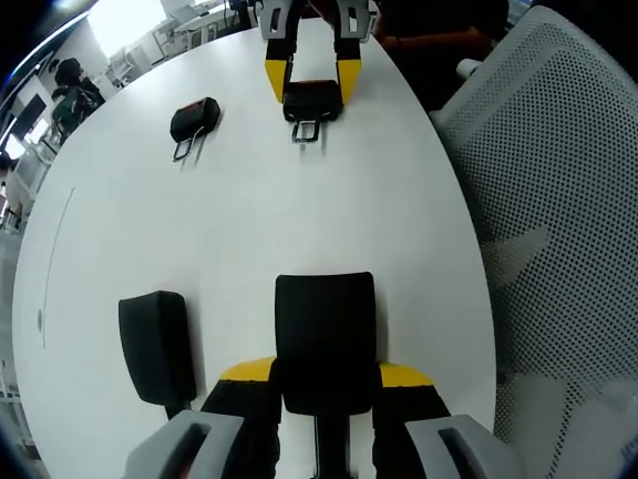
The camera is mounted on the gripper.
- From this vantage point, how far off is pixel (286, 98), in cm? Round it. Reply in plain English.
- The camera is 18 cm from pixel (286, 98).
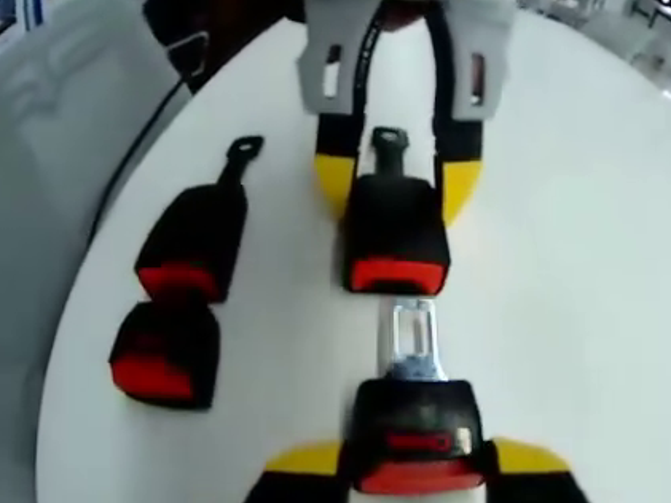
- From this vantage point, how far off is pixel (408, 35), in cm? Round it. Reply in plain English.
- The camera is 49 cm from pixel (408, 35).
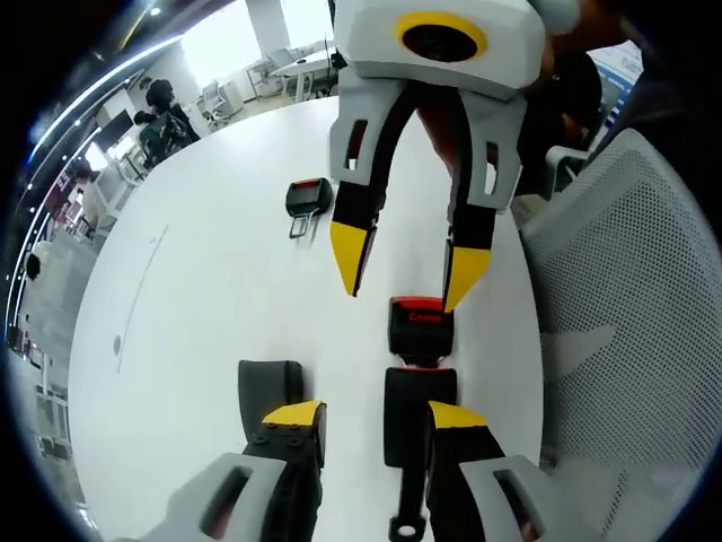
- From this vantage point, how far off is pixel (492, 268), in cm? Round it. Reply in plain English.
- The camera is 21 cm from pixel (492, 268).
